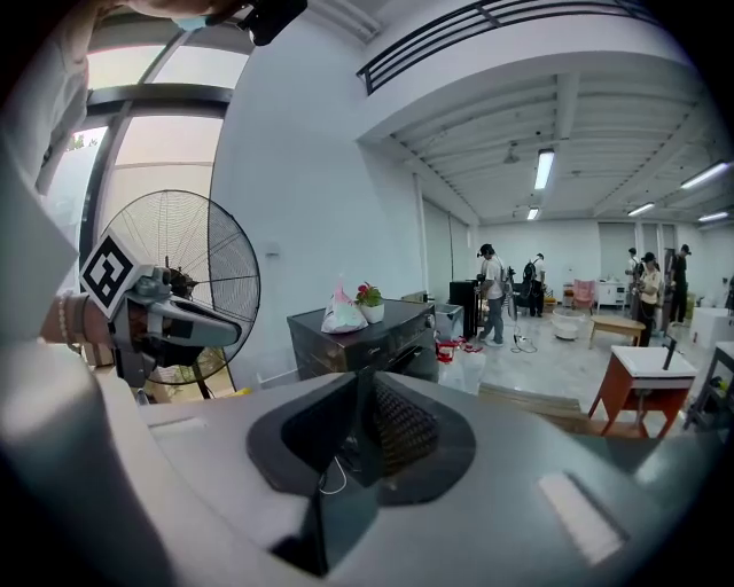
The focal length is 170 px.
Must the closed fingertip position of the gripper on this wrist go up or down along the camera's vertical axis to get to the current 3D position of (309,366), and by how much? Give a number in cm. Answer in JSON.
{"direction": "down", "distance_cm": 28.1}

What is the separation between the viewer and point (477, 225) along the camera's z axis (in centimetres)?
473.9

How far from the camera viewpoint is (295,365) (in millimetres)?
1095

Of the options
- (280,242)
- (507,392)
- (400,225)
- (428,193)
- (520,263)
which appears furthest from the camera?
(520,263)

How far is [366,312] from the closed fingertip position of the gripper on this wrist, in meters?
0.544

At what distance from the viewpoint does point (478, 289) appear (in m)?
2.592

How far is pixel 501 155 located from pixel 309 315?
10.215 ft

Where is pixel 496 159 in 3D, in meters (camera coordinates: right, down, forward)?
(1.922, -1.913, 1.838)

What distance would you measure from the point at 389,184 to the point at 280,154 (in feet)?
4.059

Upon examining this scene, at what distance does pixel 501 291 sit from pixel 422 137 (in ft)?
7.987

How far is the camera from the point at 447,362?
3.074ft

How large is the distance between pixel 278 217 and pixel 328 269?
521 mm

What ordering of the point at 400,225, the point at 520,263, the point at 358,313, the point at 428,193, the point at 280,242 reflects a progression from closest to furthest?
the point at 358,313, the point at 280,242, the point at 400,225, the point at 428,193, the point at 520,263

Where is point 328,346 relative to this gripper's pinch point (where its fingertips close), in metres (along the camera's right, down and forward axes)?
(-0.114, 0.134, 0.427)

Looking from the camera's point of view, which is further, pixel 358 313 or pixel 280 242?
pixel 280 242

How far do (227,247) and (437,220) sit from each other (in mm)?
3408

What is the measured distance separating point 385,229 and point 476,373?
1556 mm

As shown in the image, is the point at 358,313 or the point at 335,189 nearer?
the point at 358,313

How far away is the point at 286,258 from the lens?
107.8cm

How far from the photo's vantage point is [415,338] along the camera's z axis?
70.7 centimetres

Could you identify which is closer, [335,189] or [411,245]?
[335,189]

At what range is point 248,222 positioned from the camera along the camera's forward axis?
891 mm

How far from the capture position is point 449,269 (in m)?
3.453

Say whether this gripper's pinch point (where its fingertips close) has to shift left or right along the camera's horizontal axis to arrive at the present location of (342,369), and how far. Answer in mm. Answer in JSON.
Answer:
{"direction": "left", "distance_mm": 65}

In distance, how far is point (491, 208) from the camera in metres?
3.855

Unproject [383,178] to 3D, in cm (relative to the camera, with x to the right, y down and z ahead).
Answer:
(19.4, -123.4, 173.0)

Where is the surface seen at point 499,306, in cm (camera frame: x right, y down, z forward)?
(204.5, 27.4, 226.3)
